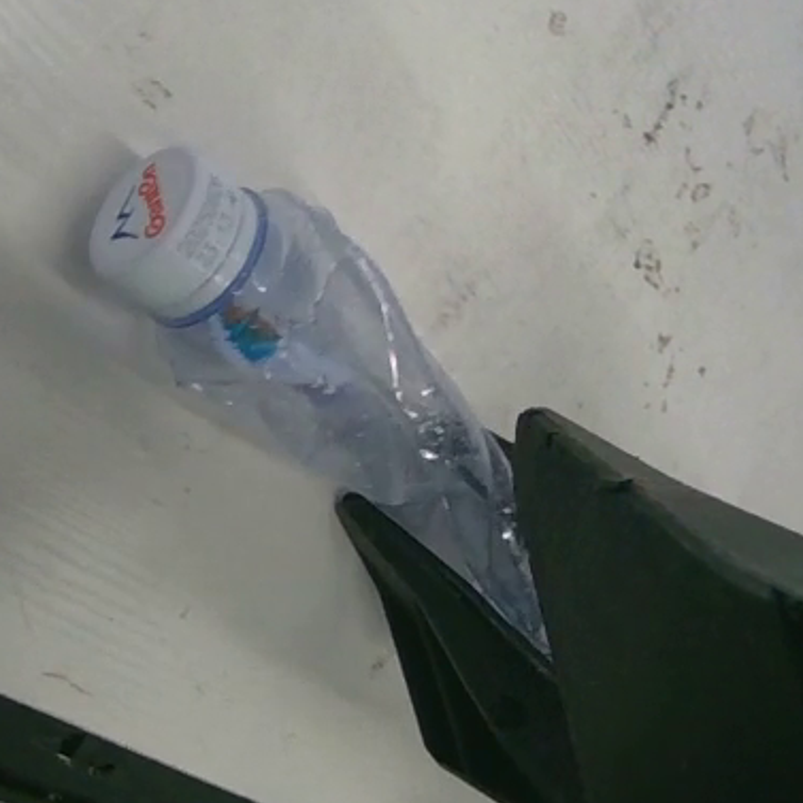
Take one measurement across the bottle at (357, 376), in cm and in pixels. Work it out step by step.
True span: about 5.1 cm
Opposite edges: (296, 460), (403, 315)
Span in pixels = sqrt((403 - 296)^2 + (460 - 315)^2) = 180 px
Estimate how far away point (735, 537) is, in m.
0.090
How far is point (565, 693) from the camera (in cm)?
12.1
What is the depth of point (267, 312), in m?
0.210
